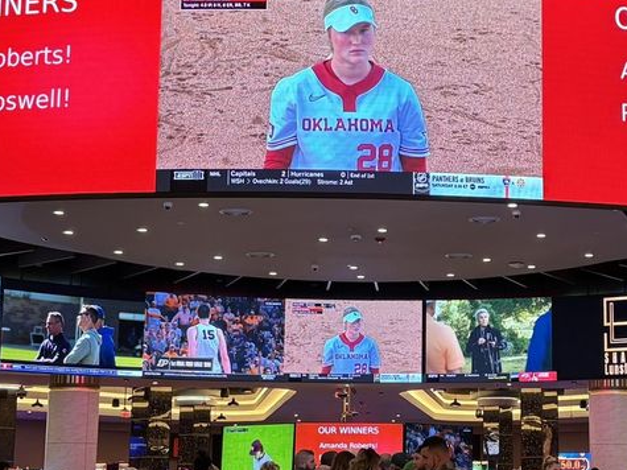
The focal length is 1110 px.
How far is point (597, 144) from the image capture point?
21.7 ft

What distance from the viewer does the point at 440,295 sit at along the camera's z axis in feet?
58.0

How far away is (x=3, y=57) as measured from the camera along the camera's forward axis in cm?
680

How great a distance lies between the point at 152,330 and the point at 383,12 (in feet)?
34.9

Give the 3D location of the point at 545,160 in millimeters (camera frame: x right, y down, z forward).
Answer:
(1363, -435, 6545)

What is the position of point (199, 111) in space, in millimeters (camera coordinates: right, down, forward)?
(-657, -712, 6536)

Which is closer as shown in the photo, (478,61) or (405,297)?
(478,61)

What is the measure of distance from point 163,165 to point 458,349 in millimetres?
10877

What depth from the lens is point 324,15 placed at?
263 inches

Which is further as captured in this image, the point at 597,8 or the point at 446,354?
the point at 446,354

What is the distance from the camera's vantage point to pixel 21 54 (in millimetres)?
6785

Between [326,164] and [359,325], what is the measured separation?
34.0ft

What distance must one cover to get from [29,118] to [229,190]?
128 centimetres

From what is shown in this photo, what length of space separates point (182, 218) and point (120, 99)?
223 inches

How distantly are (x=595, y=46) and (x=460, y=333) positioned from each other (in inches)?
406

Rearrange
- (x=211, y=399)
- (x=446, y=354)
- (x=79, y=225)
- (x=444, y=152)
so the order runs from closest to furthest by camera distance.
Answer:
(x=444, y=152), (x=79, y=225), (x=446, y=354), (x=211, y=399)

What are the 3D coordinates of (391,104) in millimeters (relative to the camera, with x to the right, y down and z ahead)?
(453, -751, 6517)

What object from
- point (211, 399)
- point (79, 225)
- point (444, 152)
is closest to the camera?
point (444, 152)

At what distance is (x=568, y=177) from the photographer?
654 cm

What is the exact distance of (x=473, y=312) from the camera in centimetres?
1690

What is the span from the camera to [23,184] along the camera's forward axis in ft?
21.5

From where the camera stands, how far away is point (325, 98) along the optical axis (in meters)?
6.52
